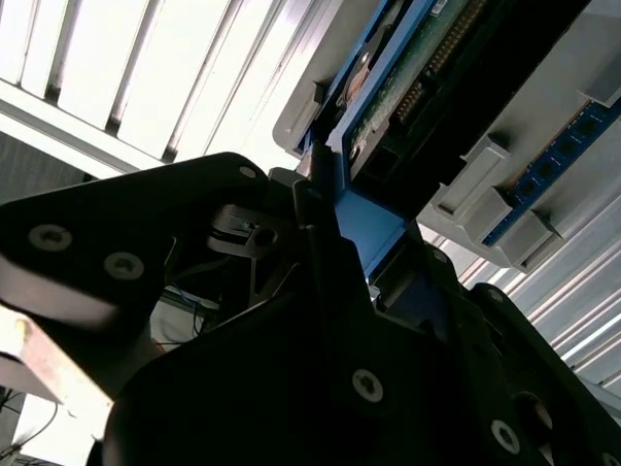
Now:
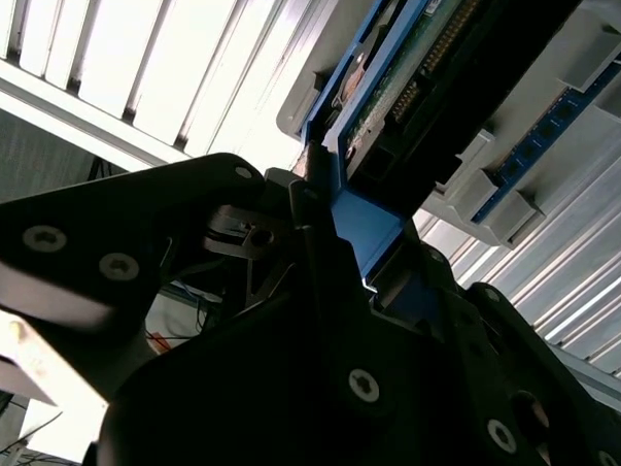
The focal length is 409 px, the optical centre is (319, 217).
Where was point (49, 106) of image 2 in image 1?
[26, 116]
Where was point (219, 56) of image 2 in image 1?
[211, 63]
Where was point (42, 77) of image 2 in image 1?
[18, 85]
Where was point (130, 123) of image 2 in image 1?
[114, 134]
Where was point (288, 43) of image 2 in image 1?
[287, 48]
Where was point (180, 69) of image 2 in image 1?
[168, 77]
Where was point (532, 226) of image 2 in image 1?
[548, 249]
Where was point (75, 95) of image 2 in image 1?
[54, 104]
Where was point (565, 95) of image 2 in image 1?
[587, 109]
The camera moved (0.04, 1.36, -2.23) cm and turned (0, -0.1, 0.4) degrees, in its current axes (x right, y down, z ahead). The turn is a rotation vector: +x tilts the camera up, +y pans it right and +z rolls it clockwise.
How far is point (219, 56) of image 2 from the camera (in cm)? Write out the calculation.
Match in image 1: (211, 63)
Lens distortion: small
With the camera's turn undone = (211, 63) rotated by (0, 0.1, -0.4) degrees = (211, 64)
Disparity in x = 211 - 219 = -8 px, too small to triangulate
Estimated depth ≈ 26.6 cm
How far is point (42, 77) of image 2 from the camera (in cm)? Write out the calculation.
Match in image 1: (18, 85)
Lens distortion: small
With the camera's turn undone = (18, 85) rotated by (0, 0.1, -0.4) degrees = (18, 87)
Disparity in x = 18 - 42 = -24 px
Pixels from centre = 18 - 319 = -301 px
Depth = (focal length · move right - pixels from centre · move ahead) / disparity = (409 · 0.04 - (-301) · (-2.23)) / (-24) = (16.36 - 671.23) / (-24) = -654.87 / (-24) = 27.3 cm
